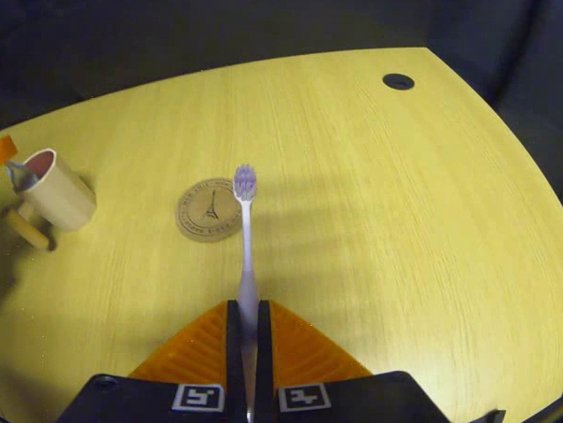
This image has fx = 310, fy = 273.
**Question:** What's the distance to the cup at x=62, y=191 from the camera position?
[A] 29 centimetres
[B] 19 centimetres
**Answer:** A

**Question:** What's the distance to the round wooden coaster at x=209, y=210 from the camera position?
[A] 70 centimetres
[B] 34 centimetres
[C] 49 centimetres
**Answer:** B

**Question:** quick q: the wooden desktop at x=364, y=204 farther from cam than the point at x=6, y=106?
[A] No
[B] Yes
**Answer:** A

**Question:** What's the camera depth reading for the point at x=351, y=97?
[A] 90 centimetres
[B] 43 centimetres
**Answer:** B

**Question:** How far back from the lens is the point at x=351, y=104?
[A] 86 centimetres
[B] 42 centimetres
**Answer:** B

